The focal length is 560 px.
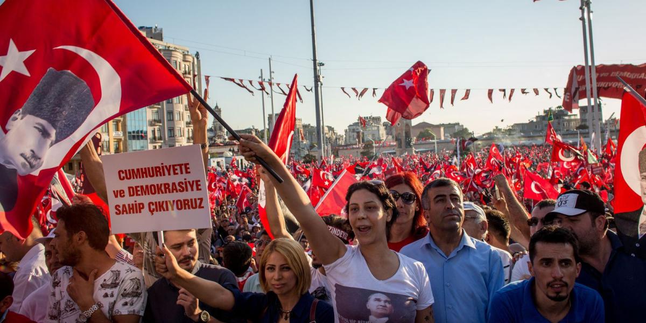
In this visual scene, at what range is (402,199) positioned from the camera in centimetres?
397

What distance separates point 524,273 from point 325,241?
170 centimetres

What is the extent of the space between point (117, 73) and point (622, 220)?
3.36 metres

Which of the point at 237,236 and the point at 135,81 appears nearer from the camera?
the point at 135,81

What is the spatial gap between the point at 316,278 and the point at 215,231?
1040 cm

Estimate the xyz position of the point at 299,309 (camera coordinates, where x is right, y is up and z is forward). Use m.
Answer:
(-0.12, -0.76, 2.88)

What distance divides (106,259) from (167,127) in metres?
71.1

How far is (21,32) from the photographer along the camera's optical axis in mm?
3121

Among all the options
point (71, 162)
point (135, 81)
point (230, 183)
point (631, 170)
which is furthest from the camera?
point (71, 162)

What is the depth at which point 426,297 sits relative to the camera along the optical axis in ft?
9.21

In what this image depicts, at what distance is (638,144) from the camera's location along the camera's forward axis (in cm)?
403

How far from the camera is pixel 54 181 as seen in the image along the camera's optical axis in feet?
15.6

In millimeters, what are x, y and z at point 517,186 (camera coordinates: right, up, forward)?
(5303, -682, 15336)

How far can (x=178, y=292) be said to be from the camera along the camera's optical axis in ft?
9.95

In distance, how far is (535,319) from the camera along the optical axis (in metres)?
2.83

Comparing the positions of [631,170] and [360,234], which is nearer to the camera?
[360,234]

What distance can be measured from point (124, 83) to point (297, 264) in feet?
4.56

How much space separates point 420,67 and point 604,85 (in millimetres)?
17567

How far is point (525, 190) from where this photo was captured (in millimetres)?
10320

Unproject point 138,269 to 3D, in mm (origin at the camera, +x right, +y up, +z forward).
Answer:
(-1021, -601, 3117)

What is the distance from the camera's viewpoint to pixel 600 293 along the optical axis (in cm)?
321

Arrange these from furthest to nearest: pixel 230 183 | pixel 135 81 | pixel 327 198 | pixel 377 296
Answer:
pixel 230 183 > pixel 327 198 > pixel 135 81 > pixel 377 296

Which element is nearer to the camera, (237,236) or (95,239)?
(95,239)
